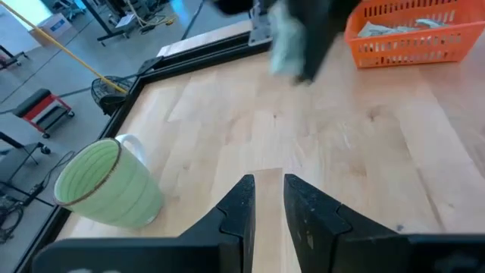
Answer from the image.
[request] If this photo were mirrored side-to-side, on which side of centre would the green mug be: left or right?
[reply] Right.
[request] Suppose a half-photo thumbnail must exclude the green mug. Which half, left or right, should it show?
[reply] Right.
